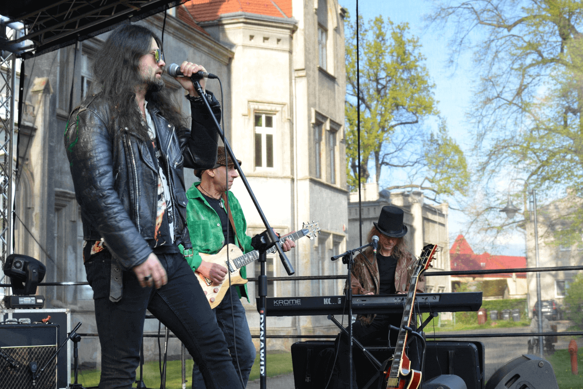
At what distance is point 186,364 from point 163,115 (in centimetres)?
662

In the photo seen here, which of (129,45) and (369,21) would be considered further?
(369,21)

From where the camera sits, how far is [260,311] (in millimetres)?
2225

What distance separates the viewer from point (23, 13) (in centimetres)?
534

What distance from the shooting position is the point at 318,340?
4.13 m

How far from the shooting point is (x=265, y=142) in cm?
1022

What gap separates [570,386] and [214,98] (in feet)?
18.9

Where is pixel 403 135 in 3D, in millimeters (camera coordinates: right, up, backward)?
(1442, 760, -7344)

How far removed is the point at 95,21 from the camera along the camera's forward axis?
5.48 meters

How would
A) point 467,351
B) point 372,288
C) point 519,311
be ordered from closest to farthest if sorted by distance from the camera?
point 467,351 → point 372,288 → point 519,311

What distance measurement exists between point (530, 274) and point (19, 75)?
22.7 ft

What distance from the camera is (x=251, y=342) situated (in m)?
3.24

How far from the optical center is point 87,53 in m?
8.38

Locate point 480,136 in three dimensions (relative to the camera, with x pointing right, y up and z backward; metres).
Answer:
(2.50, 0.77, -7.57)

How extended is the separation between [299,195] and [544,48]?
4250 millimetres

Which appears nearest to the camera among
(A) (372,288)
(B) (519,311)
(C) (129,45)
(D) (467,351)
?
(C) (129,45)

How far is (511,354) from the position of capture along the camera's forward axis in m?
7.10

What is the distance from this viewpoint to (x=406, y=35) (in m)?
7.59

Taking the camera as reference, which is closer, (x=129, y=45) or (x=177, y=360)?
(x=129, y=45)

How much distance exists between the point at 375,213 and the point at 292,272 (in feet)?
16.8

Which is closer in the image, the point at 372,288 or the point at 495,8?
the point at 372,288

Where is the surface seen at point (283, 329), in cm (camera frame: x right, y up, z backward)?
(-12, -203, -856)

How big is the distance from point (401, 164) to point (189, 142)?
545cm
